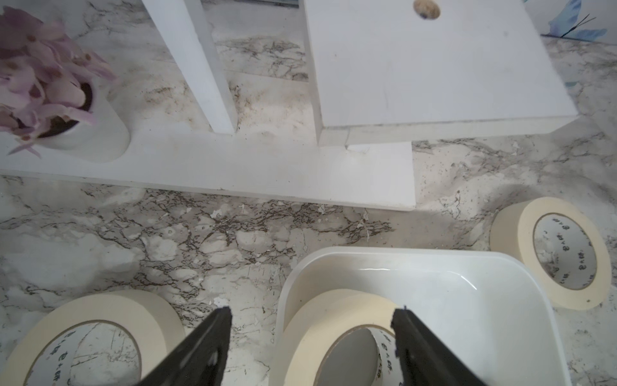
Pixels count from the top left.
The spot at pixel x=561, y=215 sits twenty-six centimetres from the camera.
In the depth comparison of the spot at pixel x=276, y=75 and the spot at pixel x=541, y=79, the closer one is the spot at pixel x=541, y=79.
Between the spot at pixel x=358, y=215 and the spot at pixel x=360, y=305, the one that comes first in depth is the spot at pixel x=360, y=305.
In this image, the depth of the spot at pixel x=466, y=230 is roughly twenty-eight centimetres.
In camera coordinates, the spot at pixel x=214, y=234 has a depth of twenty-four centimetres.
Measured point to point, the spot at pixel x=276, y=75 and the spot at pixel x=214, y=234 are twenty-one centimetres apart.
